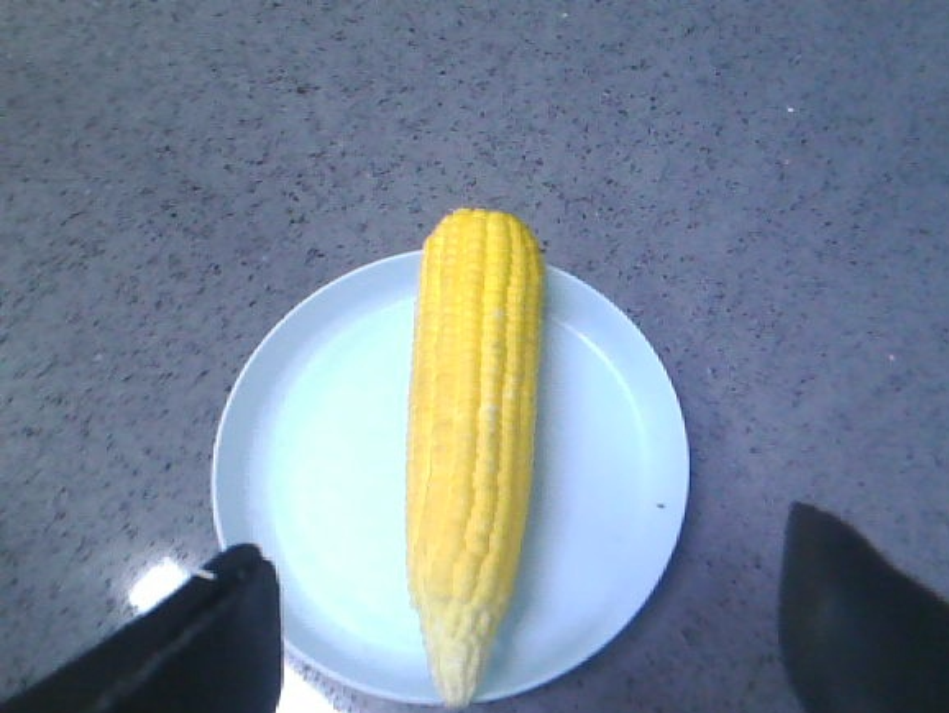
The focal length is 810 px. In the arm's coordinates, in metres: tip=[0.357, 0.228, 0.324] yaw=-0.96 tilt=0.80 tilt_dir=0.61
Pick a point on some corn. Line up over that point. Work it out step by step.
Corn: at (476, 345)
Spot straight below the gripper: (540, 698)
Gap right in the image ~ -0.021 m
Gap up in the image ~ 0.113 m
Image right, in the arm's axes = (cos(yaw), sin(yaw)) = (cos(-0.96), sin(-0.96)) = (0.574, -0.819)
Image up, in the arm's axes = (-sin(yaw), cos(yaw)) = (0.819, 0.574)
Move = gap right * image right + gap up * image up = -0.021 * (0.574, -0.819) + 0.113 * (0.819, 0.574) = (0.080, 0.082) m
Goal = tip + move = (0.357, 0.228) + (0.080, 0.082) = (0.437, 0.310) m
Distance to move = sqrt(0.080**2 + 0.082**2) = 0.115 m
Lined up before moving (within 0.02 m)? 0.115 >= 0.02, so no
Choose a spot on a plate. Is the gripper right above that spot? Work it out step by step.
Plate: at (307, 464)
Spot straight below the gripper: (540, 698)
Gap right in the image ~ -0.093 m
Gap up in the image ~ 0.088 m
Image right, in the arm's axes = (cos(yaw), sin(yaw)) = (cos(-0.96), sin(-0.96)) = (0.574, -0.819)
Image up, in the arm's axes = (-sin(yaw), cos(yaw)) = (0.819, 0.574)
Move = gap right * image right + gap up * image up = -0.093 * (0.574, -0.819) + 0.088 * (0.819, 0.574) = (0.019, 0.127) m
Goal = tip + move = (0.357, 0.228) + (0.019, 0.127) = (0.376, 0.355) m
Distance to move = sqrt(0.019**2 + 0.127**2) = 0.128 m
Lined up (within 0.02 m)? 0.128 >= 0.02, so no
